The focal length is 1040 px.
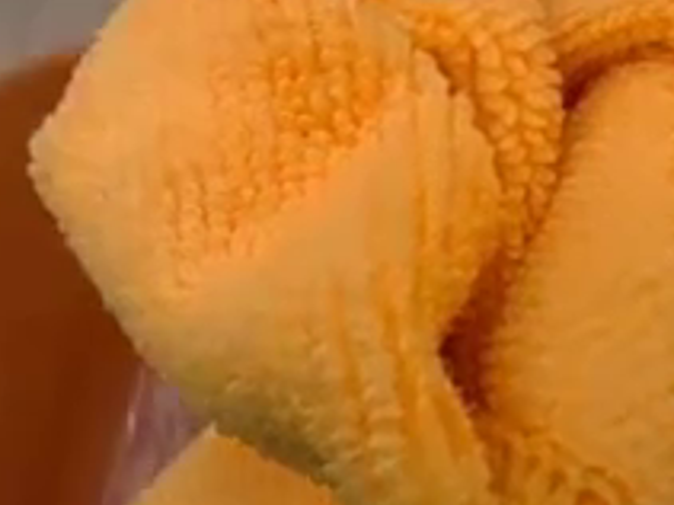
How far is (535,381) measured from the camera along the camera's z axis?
0.233 feet

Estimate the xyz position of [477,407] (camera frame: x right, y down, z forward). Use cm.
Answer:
(1.0, 1.1, 7.3)

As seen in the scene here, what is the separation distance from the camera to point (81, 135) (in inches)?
3.23

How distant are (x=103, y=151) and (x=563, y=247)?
0.035 m

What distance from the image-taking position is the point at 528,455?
0.068m

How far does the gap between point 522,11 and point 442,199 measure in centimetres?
1.8

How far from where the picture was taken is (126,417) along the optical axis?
30.4cm

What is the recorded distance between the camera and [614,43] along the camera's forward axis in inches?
3.18

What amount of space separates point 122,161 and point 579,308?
35 mm

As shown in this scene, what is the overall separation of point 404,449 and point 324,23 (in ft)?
0.105

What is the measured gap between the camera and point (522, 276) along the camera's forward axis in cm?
7.6

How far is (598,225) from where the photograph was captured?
0.244ft

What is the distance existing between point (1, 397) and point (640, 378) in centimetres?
22.4

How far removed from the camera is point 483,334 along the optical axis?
0.076 m

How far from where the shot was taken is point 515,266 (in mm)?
77

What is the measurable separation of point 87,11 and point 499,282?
0.953ft

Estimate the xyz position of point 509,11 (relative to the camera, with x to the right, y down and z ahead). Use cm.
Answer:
(1.4, -1.9, 8.0)

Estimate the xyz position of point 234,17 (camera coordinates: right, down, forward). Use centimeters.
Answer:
(-0.7, -1.7, 7.9)
